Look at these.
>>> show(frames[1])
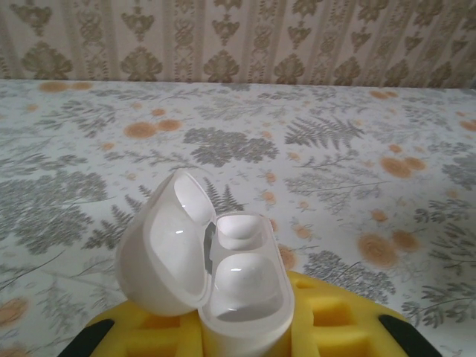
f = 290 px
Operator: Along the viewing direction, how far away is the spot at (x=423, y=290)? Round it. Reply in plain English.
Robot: That's 27 centimetres.
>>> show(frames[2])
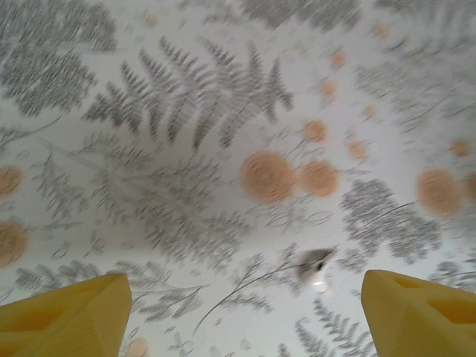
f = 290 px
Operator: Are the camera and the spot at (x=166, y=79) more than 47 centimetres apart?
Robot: no
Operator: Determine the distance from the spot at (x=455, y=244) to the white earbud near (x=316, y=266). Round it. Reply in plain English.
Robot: Looks like 12 centimetres.
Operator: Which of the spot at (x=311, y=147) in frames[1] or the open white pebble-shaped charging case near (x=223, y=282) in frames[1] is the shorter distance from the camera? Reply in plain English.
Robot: The nearer one is the open white pebble-shaped charging case near (x=223, y=282) in frames[1].
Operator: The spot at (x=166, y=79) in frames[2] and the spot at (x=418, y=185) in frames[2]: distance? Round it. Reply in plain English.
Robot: It comes to 22 centimetres.
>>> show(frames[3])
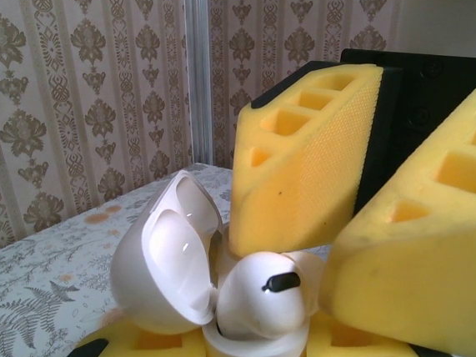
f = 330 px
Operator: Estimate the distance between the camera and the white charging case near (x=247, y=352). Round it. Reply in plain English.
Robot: Looks like 6 centimetres.
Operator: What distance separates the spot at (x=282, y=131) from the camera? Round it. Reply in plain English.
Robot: It's roughly 8 centimetres from the lens.
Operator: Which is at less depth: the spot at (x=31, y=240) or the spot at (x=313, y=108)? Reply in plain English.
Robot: That's the spot at (x=313, y=108).
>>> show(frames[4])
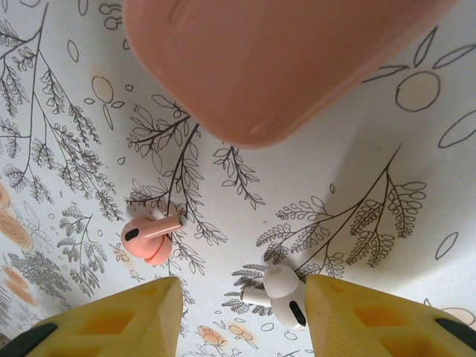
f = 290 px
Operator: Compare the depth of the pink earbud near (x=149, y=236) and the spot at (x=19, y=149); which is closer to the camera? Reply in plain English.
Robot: The pink earbud near (x=149, y=236) is closest.
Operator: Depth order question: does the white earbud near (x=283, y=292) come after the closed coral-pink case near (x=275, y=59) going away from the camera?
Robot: yes
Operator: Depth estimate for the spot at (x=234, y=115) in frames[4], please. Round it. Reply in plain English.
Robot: The depth is 6 centimetres.
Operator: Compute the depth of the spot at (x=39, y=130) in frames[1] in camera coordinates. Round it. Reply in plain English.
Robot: Depth: 37 centimetres.
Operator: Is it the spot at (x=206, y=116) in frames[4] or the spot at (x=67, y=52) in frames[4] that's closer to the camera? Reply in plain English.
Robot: The nearer one is the spot at (x=206, y=116) in frames[4].
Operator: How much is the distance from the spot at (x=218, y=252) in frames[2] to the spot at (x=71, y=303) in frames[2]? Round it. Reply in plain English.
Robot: Close to 13 centimetres.
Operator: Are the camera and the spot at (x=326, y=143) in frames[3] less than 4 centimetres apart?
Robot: no
